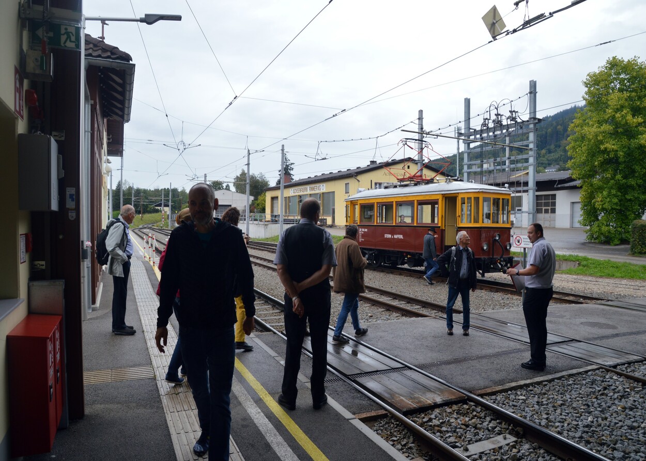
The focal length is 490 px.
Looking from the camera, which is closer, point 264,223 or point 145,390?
point 145,390

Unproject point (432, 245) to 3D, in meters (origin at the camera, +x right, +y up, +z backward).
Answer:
(3.41, -0.48, -15.17)

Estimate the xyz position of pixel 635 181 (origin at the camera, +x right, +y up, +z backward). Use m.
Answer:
(18.27, 2.84, -28.41)

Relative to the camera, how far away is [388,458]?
3758 millimetres

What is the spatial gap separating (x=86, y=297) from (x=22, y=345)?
564 centimetres

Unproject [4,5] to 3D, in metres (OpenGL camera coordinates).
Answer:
(-2.12, 1.50, -3.24)

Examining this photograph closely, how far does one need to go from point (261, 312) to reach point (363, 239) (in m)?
10.6

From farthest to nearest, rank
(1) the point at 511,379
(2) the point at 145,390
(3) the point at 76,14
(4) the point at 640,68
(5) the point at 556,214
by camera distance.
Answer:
(5) the point at 556,214, (4) the point at 640,68, (1) the point at 511,379, (2) the point at 145,390, (3) the point at 76,14

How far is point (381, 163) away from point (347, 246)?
3766 cm

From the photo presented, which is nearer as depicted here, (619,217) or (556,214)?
(619,217)

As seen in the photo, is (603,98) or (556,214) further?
(556,214)

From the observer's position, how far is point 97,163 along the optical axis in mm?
13266

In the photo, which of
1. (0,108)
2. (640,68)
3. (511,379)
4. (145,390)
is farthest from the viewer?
(640,68)

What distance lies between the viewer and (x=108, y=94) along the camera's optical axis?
12422 millimetres

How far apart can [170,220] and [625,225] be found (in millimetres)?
54691

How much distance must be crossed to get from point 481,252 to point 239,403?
1217 centimetres

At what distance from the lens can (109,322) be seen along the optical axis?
26.7 ft

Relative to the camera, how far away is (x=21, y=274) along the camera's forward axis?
369 cm

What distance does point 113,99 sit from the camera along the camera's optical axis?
12.9 m

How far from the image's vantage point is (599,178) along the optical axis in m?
30.0

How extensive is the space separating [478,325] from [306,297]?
5.08 meters

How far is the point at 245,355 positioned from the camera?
643 centimetres

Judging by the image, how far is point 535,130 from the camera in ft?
76.0
